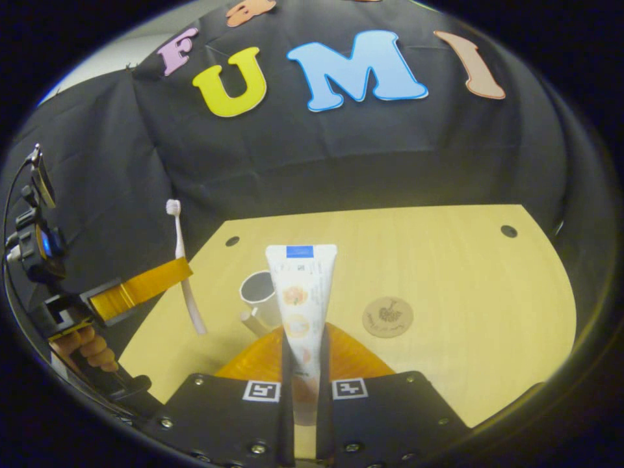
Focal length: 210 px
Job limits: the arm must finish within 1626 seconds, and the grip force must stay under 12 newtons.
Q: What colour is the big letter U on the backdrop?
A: Yellow
Q: ok so the toothpaste at 301,292 and the light wooden desktop at 439,272, which one is further away from the camera in this shot
A: That's the light wooden desktop.
Q: What's the distance from my viewpoint to the round coaster at 387,316? Round it.
A: Roughly 0.32 meters.
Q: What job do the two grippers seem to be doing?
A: They seem to be handling a toothbrush and a tube of toothpaste, perhaps to put paste on the brush or tidy them into the cup.
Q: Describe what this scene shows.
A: A gripper holds a white tube upright over a light wooden table with a cup and a round coaster on it. On the left, a second gripper holds a toothbrush. Dark fabric hangs behind the table, with large colourful letters on it.
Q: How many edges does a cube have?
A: 12 edges
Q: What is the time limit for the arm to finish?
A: 1626 seconds
